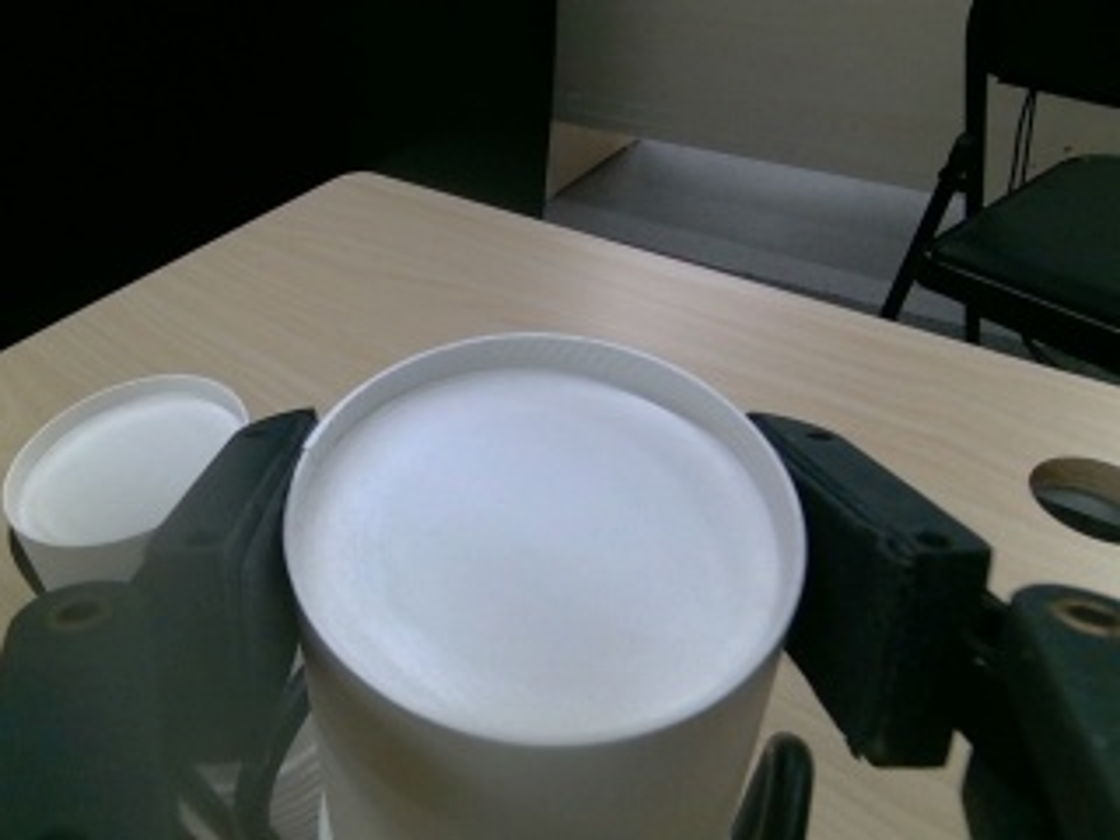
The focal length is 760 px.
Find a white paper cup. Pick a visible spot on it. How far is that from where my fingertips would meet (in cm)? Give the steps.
Where the fingertips would meet: at (520, 463), depth ≈ 11.2 cm
White paper cup: at (103, 470), depth ≈ 16.5 cm
Ahead = object depth - fingertip depth = 16.5 - 11.2 = 5.3 cm
Right of the fingertips ≈ -8.7 cm
Down from the fingertips ≈ 0.5 cm
Total distance = sqrt(ahead^2 + right^2 + down^2) = sqrt(5.3^2 + (-8.7)^2 + 0.5^2) = 10.2 cm
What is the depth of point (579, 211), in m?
1.900
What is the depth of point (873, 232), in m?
1.663
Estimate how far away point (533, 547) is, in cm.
8.1
